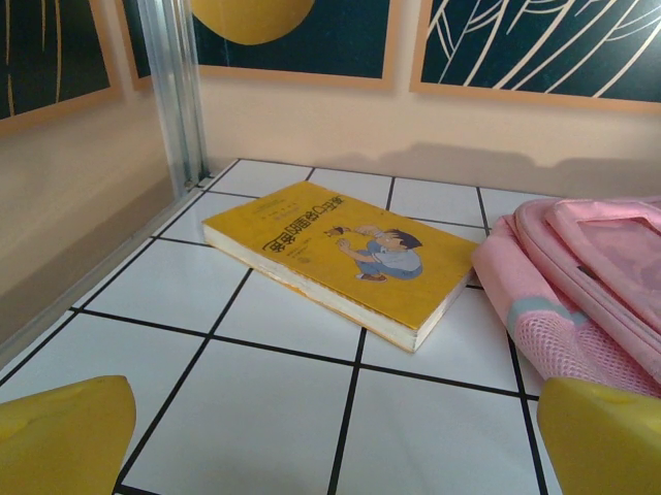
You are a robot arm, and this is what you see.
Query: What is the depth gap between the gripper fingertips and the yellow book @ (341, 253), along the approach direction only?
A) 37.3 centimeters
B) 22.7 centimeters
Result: B
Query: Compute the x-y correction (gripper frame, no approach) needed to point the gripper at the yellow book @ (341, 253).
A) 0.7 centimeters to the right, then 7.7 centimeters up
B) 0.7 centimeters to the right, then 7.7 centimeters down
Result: B
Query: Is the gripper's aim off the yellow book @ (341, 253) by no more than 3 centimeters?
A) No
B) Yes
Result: A
